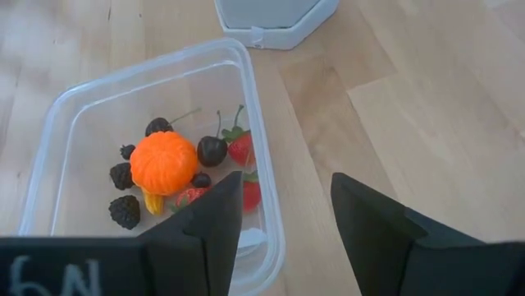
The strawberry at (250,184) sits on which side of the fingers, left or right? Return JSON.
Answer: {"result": "left"}
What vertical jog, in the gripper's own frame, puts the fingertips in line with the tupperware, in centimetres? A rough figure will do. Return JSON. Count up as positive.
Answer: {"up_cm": 3}
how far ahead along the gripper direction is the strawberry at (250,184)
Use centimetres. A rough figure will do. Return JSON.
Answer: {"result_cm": 8}
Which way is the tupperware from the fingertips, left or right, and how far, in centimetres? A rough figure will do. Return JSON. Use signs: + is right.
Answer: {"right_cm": -6}
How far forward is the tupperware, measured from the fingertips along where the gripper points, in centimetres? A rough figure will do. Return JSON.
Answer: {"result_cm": 12}
